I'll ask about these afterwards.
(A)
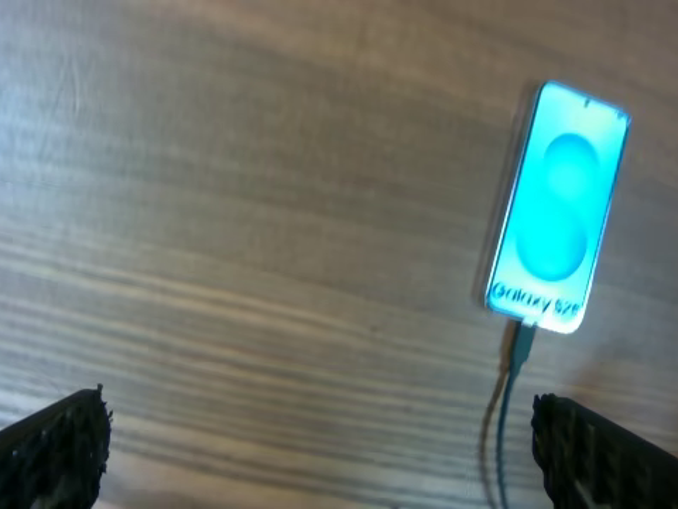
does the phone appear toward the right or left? Right.
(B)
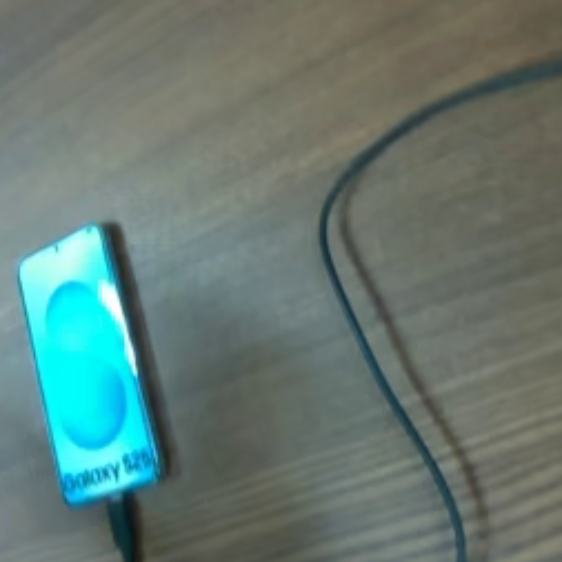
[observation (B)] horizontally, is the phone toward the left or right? Left.
